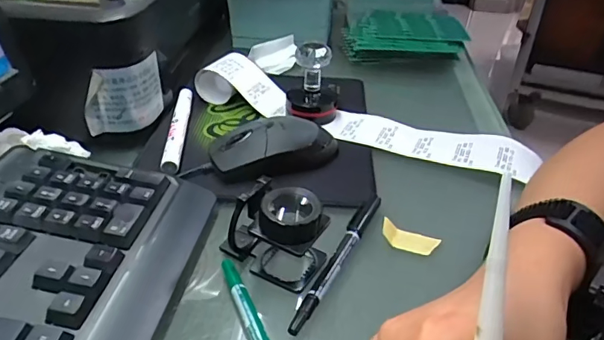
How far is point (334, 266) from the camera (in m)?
0.322
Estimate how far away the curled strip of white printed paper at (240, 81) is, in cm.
51.4
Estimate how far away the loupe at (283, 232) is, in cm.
31.6
